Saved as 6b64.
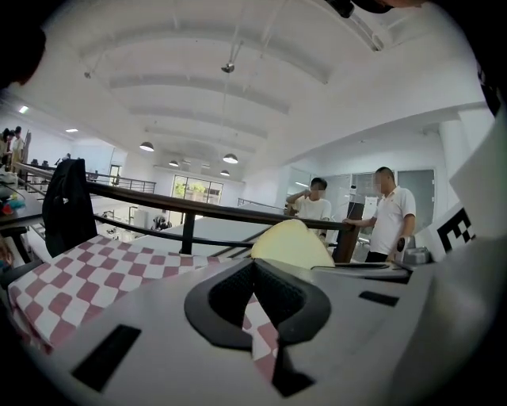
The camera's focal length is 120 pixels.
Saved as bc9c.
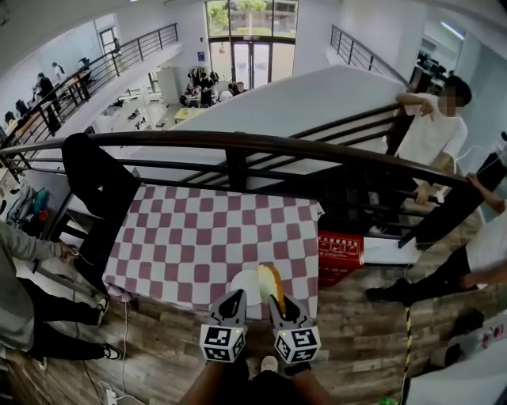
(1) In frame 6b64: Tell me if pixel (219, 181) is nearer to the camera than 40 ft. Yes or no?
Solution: Yes
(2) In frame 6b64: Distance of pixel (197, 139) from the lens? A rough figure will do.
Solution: 14 ft
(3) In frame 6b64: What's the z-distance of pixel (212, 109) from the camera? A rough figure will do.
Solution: 10 ft
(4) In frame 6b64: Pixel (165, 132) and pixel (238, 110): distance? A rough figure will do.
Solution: 11 ft
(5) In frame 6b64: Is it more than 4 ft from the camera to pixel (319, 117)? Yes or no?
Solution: Yes
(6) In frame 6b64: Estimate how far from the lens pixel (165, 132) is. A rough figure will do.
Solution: 12 ft
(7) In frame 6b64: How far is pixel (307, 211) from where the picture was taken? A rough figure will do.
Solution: 4 ft
